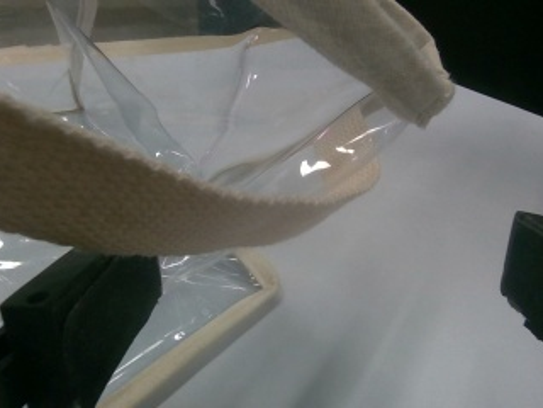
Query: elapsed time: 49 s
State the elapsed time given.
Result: The elapsed time is 49 seconds.
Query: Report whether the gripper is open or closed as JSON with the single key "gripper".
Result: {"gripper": "open"}
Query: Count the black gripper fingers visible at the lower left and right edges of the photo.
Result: There are two black gripper fingers.
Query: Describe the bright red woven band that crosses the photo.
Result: The woven band is beige, not red.
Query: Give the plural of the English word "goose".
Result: Geese
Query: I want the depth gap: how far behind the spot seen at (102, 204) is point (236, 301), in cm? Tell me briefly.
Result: 13.3 centimetres behind.
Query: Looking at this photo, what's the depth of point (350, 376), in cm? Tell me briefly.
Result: Somewhere near 16.4 centimetres.
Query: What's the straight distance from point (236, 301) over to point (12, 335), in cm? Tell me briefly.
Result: Just about 13.1 centimetres.
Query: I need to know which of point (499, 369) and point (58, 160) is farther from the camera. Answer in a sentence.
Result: Point (499, 369) lies farther out.
